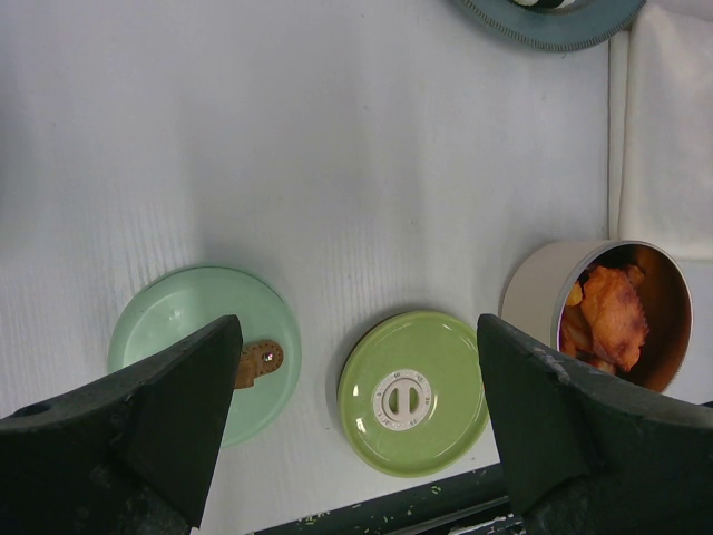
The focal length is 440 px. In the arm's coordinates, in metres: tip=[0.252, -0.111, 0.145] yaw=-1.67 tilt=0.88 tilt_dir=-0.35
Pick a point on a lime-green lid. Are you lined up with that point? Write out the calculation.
Lime-green lid: pixel (412, 396)
Going straight down, the gripper lands at: (298, 289)
Error right in the picture ≈ 0.076 m
Error up in the picture ≈ -0.074 m
Picture right, in the arm's axes = (cos(yaw), sin(yaw)) = (cos(-1.67), sin(-1.67)) = (-0.099, -0.995)
Picture up, in the arm's axes = (-sin(yaw), cos(yaw)) = (0.995, -0.099)
Move = error right × picture right + error up × picture up = 0.076 × (-0.099, -0.995) + (-0.074) × (0.995, -0.099) = (-0.081, -0.068) m
New position = tip + move = (0.252, -0.111) + (-0.081, -0.068) = (0.171, -0.179) m
Distance to move = √((-0.081)² + (-0.068)²) = 0.106 m
Lined up (within 0.02 m)? 0.106 ≥ 0.02, so no
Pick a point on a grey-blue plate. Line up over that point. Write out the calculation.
Grey-blue plate: pixel (583, 25)
Going straight down, the gripper lands at: (298, 289)
Error right in the picture ≈ 0.202 m
Error up in the picture ≈ 0.186 m
Picture right, in the arm's axes = (cos(yaw), sin(yaw)) = (cos(-1.67), sin(-1.67)) = (-0.099, -0.995)
Picture up, in the arm's axes = (-sin(yaw), cos(yaw)) = (0.995, -0.099)
Move = error right × picture right + error up × picture up = 0.202 × (-0.099, -0.995) + 0.186 × (0.995, -0.099) = (0.165, -0.219) m
New position = tip + move = (0.252, -0.111) + (0.165, -0.219) = (0.417, -0.330) m
Distance to move = √(0.165² + (-0.219)²) = 0.274 m
Lined up before moving (within 0.02 m)? 0.274 ≥ 0.02, so no
